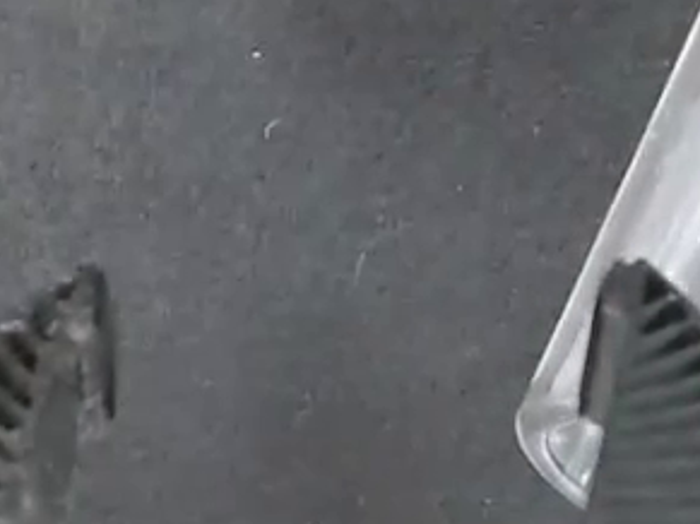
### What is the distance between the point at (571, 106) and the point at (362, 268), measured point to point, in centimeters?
4.2 cm

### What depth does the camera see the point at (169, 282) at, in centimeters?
17.6 cm

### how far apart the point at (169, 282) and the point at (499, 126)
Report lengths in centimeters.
5.8 cm

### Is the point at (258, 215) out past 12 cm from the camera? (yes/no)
Yes

